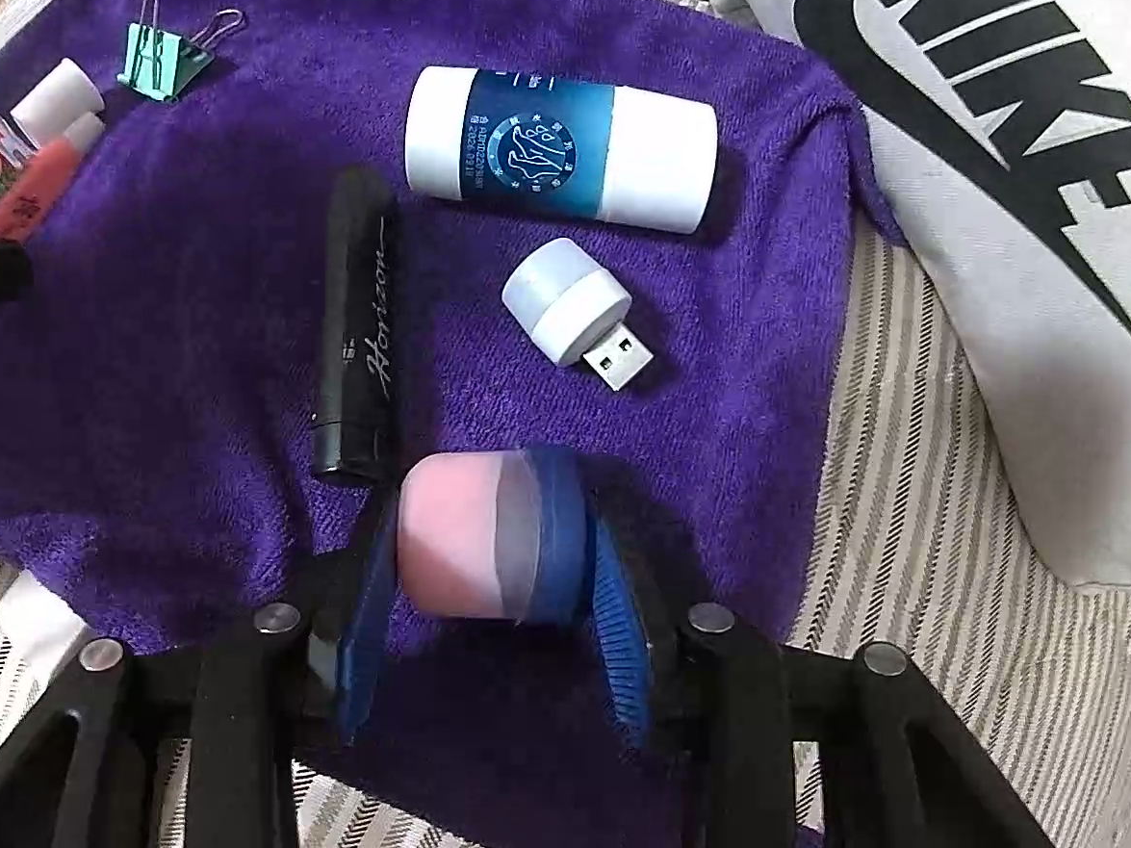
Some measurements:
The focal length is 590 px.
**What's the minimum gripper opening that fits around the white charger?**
2.2 cm

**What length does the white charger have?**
3.4 cm

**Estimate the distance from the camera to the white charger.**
12.4 cm

